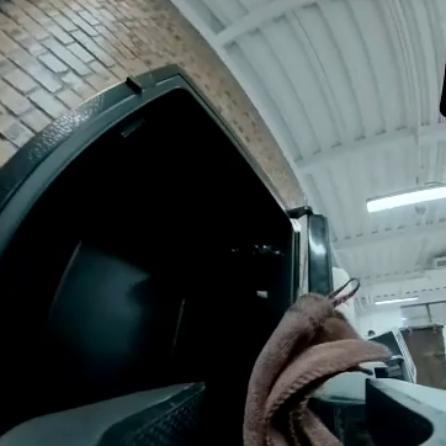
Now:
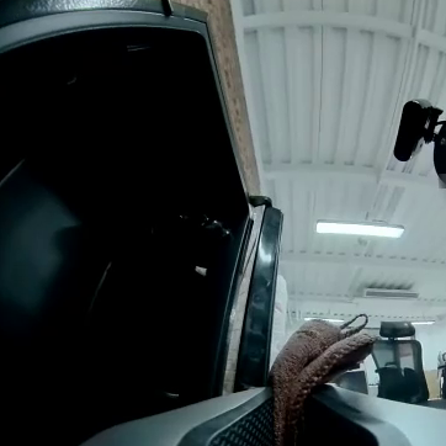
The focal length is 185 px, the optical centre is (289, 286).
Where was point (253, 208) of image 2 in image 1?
[296, 221]
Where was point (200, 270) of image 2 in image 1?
[261, 294]
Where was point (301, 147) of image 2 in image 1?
[326, 132]
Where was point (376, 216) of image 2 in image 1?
[427, 178]
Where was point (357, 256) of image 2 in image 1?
[418, 226]
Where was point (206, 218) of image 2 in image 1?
[255, 246]
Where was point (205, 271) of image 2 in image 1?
[266, 294]
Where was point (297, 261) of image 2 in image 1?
[356, 246]
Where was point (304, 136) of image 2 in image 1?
[326, 120]
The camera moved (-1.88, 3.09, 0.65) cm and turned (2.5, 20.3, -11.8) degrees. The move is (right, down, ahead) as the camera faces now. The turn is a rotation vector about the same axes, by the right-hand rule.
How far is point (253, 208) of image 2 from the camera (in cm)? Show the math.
Same point in image 1: (296, 221)
Lens distortion: small
Corrected for the turn = (296, 221) rotated by (-2.5, -20.3, 11.8) degrees = (242, 224)
Disparity in y = 224 - 208 = 16 px
Pixels from centre = 224 - 286 = -62 px
Depth = (focal length * move down - pixels from centre * move ahead) / disparity = (185 * 3.09 - (-62) * 0.65) / 16 = (571.65 - (-40.3)) / 16 = 611.95 / 16 = 38.2 cm
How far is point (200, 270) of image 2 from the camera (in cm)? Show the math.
Same point in image 1: (261, 294)
Lens distortion: too large to triangulate
Depth by eye: about 29.7 cm
